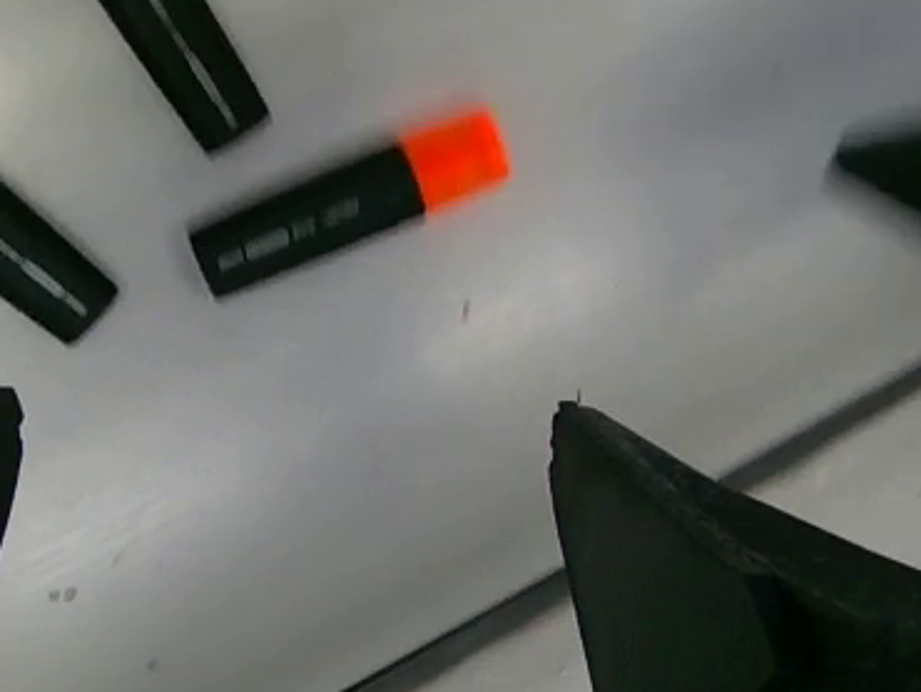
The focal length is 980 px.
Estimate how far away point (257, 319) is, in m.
0.319
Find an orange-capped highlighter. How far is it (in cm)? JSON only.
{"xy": [444, 163], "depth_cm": 31.1}
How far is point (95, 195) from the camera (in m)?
0.299
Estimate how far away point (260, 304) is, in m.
0.319
